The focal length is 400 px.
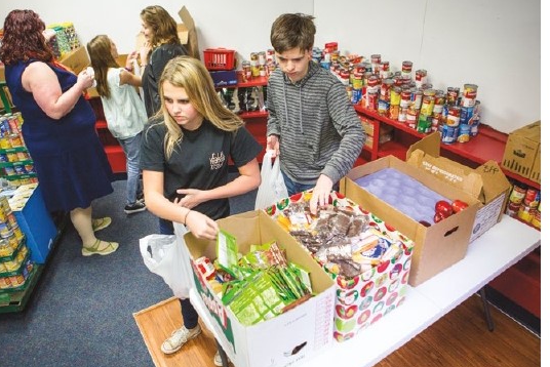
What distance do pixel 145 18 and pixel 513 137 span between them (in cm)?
254

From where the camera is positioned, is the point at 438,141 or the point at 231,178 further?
the point at 231,178

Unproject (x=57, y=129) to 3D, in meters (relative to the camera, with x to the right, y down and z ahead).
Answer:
(-1.35, -0.34, 2.45)

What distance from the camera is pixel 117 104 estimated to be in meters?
3.19

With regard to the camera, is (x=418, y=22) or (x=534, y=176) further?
(x=418, y=22)

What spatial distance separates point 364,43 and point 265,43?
124 centimetres

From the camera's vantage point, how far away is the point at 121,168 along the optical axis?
4128 mm

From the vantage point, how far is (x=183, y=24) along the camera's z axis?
3.84 metres

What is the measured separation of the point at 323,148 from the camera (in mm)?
2028

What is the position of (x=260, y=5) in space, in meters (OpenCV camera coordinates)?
(-0.15, -1.80, 4.04)

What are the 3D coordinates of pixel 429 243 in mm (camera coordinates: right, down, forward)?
(539, 210, 1407)

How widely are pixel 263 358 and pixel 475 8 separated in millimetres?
2417

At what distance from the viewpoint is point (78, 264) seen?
117 inches

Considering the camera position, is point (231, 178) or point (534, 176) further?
point (231, 178)

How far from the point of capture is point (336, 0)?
11.9ft

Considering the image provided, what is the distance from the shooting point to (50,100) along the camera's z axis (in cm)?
224

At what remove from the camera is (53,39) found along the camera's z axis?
3505mm

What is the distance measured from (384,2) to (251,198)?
197 centimetres

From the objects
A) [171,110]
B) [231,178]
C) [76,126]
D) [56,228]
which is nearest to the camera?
[171,110]

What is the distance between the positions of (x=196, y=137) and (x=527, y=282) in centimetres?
201

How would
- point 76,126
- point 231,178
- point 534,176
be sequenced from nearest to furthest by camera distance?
point 534,176 → point 76,126 → point 231,178

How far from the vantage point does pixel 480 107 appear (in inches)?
105

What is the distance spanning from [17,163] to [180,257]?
2201 millimetres
